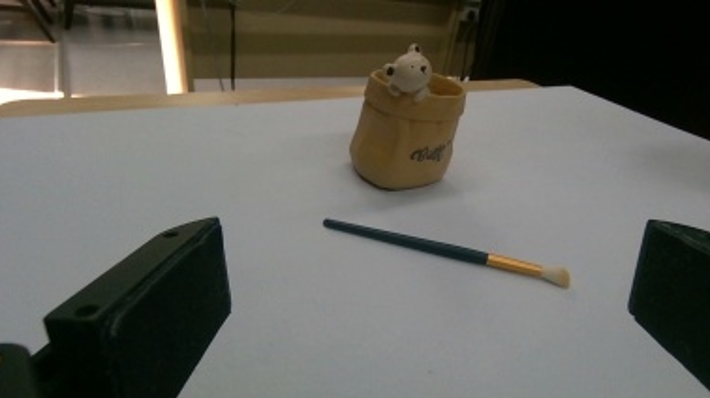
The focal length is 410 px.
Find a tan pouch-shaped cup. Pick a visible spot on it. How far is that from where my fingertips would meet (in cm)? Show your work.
Where the fingertips would meet: pixel (421, 252), depth ≈ 11.4 cm
Tan pouch-shaped cup: pixel (402, 141), depth ≈ 29.9 cm
Ahead = object depth - fingertip depth = 29.9 - 11.4 = 18.5 cm
Right of the fingertips ≈ 0.2 cm
Down from the fingertips ≈ -6.9 cm
Straight-line distance = sqrt(ahead^2 + right^2 + down^2) = sqrt(18.5^2 + 0.2^2 + (-6.9)^2) = 19.7 cm
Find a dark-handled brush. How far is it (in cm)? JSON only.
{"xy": [440, 250], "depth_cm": 26.5}
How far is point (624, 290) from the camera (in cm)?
26.7
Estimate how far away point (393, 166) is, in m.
0.308
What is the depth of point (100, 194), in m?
0.262
